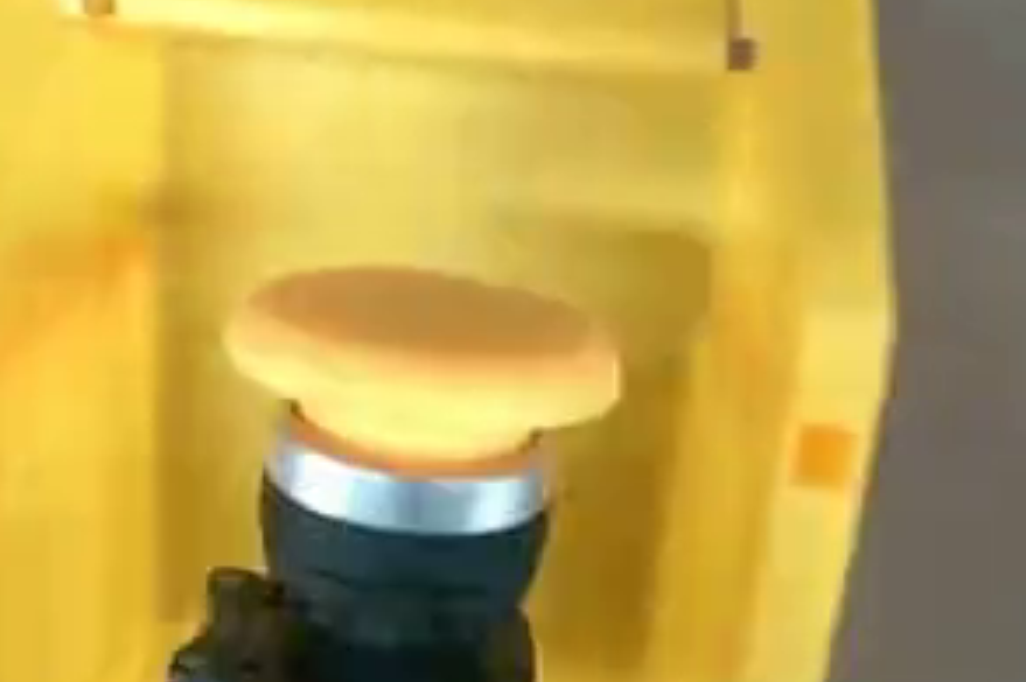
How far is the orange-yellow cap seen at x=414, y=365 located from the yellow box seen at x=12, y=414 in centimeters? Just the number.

7.3

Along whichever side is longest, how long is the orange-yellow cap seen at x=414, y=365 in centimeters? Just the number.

3.6

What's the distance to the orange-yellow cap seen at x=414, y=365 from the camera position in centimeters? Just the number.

12.0

